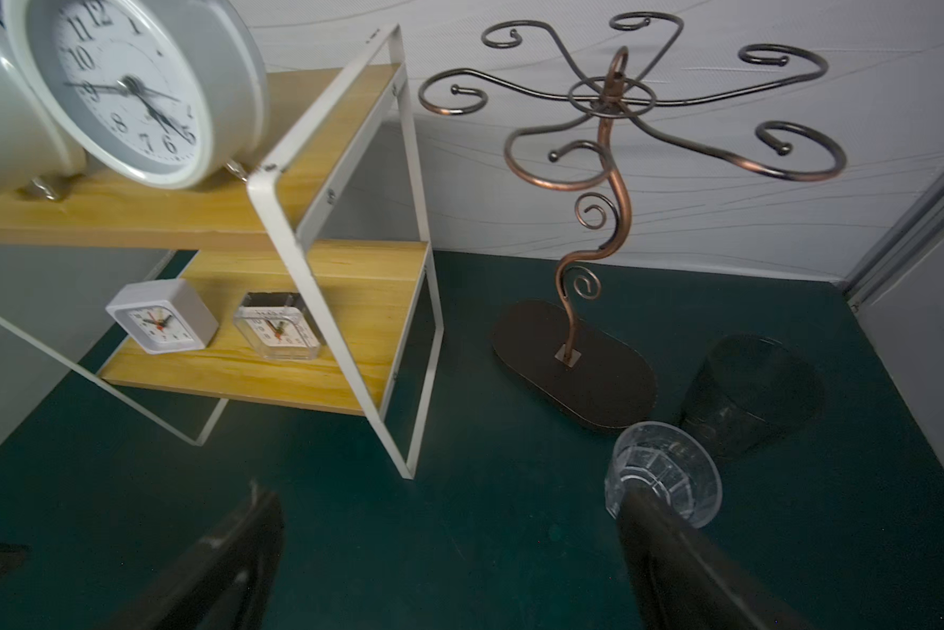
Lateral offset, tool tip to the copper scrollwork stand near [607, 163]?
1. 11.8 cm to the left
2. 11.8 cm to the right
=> 2.
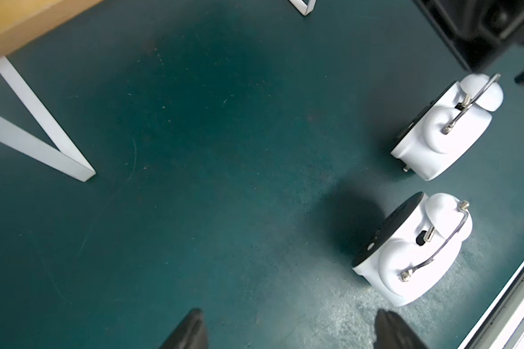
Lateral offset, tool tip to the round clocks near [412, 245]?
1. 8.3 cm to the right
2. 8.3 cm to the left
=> 1.
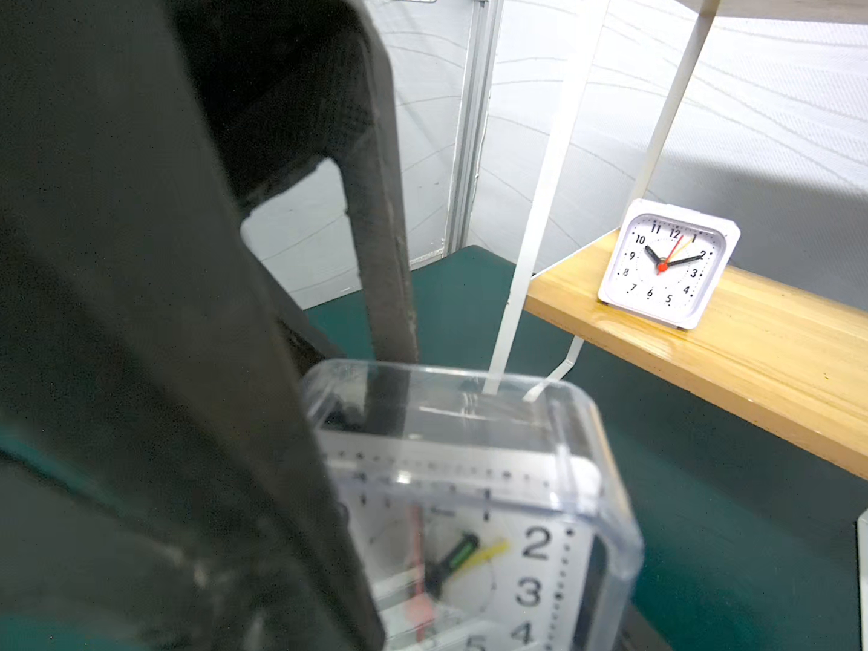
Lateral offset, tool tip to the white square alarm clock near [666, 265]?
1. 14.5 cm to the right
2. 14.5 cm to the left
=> 1.
